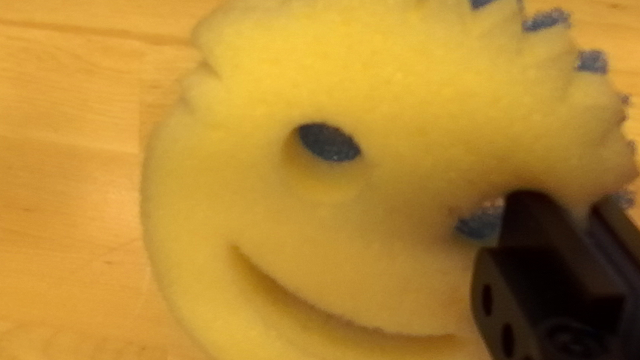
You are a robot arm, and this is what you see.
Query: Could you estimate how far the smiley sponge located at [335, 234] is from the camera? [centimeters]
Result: approximately 16.0 centimeters
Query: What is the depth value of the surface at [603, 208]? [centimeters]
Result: approximately 14.5 centimeters
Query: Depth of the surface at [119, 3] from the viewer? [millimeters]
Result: approximately 233 millimeters
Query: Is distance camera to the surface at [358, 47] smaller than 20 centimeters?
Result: yes
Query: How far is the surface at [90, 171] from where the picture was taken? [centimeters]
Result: approximately 25.1 centimeters
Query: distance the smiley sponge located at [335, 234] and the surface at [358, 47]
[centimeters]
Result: approximately 3.9 centimeters
